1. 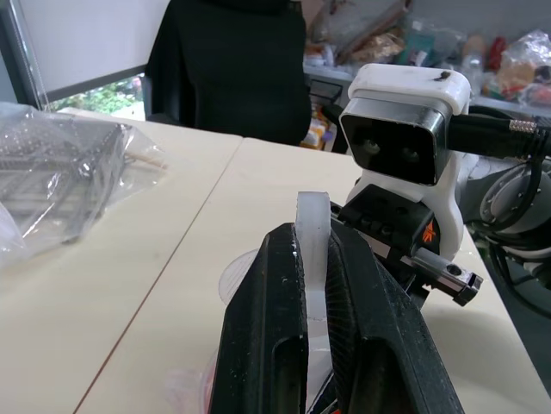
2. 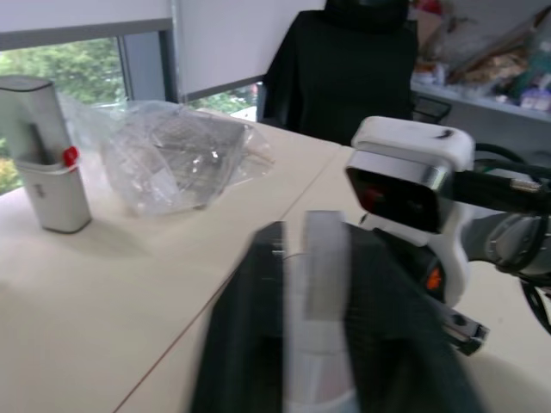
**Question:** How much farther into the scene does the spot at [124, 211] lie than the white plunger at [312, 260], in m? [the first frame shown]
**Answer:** 0.336 m

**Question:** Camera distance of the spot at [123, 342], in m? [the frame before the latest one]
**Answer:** 0.285 m

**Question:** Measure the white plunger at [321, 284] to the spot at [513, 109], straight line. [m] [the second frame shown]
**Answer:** 1.599 m

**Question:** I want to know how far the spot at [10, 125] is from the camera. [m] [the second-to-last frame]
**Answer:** 0.379 m

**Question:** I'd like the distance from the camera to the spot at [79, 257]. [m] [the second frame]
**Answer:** 0.403 m

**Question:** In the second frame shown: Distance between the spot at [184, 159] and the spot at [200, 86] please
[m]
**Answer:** 0.745 m

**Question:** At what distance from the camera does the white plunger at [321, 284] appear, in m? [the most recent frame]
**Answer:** 0.081 m

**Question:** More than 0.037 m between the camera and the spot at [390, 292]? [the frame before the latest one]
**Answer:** yep

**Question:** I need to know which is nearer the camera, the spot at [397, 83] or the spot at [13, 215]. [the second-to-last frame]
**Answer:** the spot at [397, 83]

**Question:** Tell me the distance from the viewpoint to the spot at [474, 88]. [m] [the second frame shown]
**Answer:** 1.394 m

